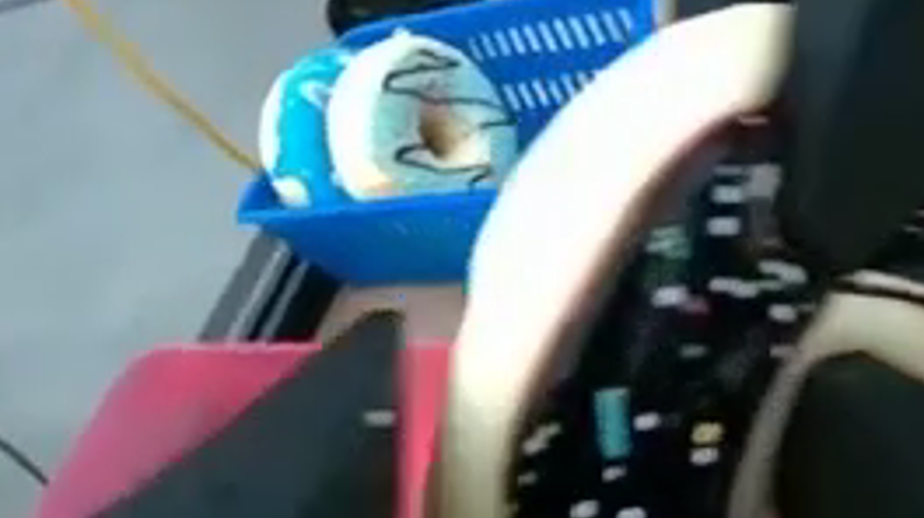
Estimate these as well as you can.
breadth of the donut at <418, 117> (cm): 6.6
